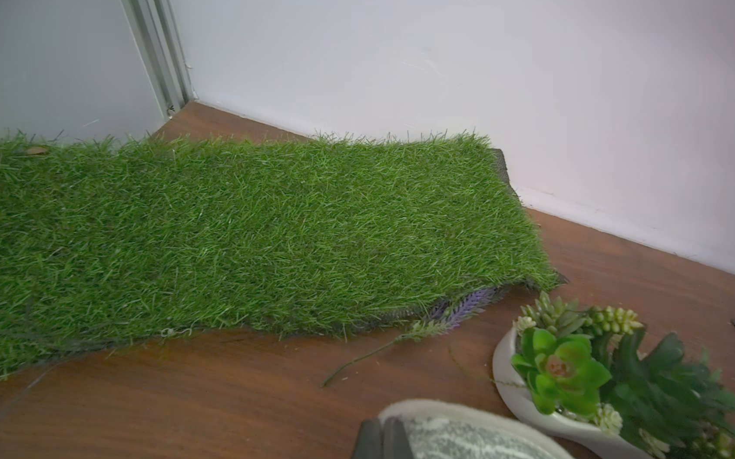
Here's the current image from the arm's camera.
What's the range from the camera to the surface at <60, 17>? roughly 27.9 centimetres
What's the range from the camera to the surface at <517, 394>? roughly 19.6 centimetres
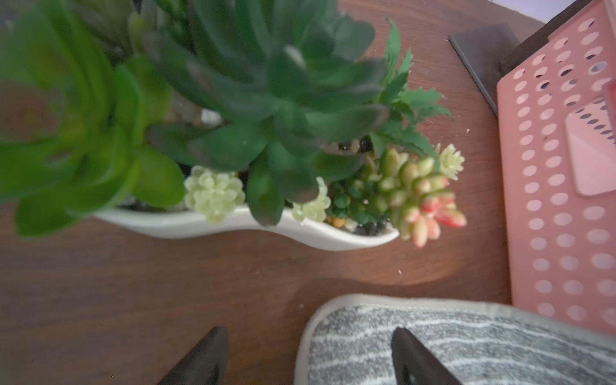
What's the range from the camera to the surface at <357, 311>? roughly 12.7 centimetres
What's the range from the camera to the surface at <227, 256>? roughly 12.5 centimetres
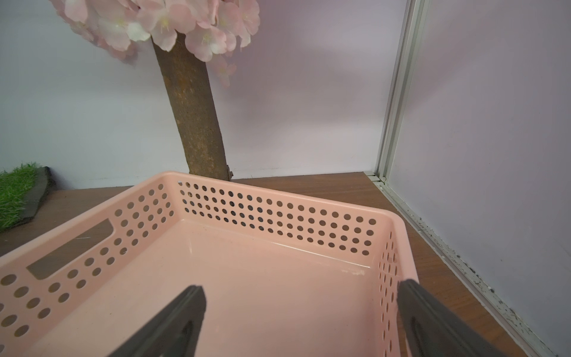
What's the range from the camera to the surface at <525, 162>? roughly 24.3 centimetres
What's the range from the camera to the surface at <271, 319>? roughly 20.3 centimetres
